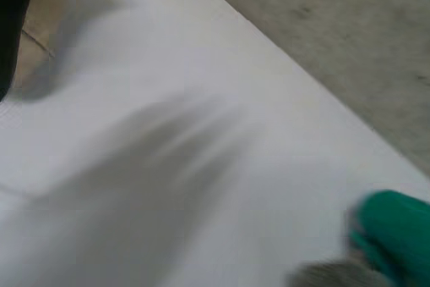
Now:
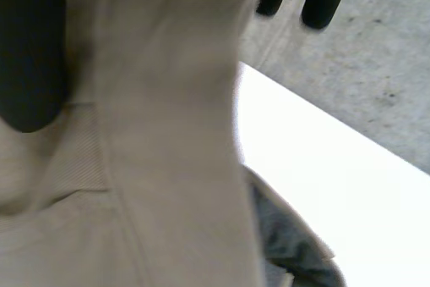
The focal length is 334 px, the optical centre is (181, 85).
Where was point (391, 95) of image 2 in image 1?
[305, 9]
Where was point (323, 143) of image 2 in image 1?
[225, 39]
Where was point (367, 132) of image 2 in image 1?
[280, 42]
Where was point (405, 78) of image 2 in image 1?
out of view
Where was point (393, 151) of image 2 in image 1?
[296, 61]
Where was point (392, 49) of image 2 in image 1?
out of view
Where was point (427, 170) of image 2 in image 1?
[319, 80]
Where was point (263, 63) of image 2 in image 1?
out of view
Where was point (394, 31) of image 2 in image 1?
out of view
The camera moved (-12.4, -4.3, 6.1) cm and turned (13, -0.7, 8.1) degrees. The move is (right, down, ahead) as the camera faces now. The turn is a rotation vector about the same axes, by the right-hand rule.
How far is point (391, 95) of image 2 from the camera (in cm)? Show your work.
In image 1: (305, 9)
Lens distortion: small
With the camera's turn undone = (305, 9) rotated by (-13, 0.7, -8.1) degrees = (299, 69)
Disparity in x = 299 - 391 = -92 px
Pixels from centre = 299 - 181 = 118 px
Depth = (focal length · move right - pixels from centre · move ahead) / disparity = (334 · (-12.4) - 118 · 6.1) / (-92) = (-4141.6 - 719.8) / (-92) = -4861.4 / (-92) = 52.8 cm
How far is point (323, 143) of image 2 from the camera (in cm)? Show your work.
In image 1: (225, 39)
Lens distortion: small
With the camera's turn undone = (225, 39) rotated by (-13, 0.7, -8.1) degrees = (227, 109)
Disparity in x = 227 - 323 = -96 px
Pixels from centre = 227 - 181 = 46 px
Depth = (focal length · move right - pixels from centre · move ahead) / disparity = (334 · (-12.4) - 46 · 6.1) / (-96) = (-4141.6 - 280.6) / (-96) = -4422.2 / (-96) = 46.1 cm
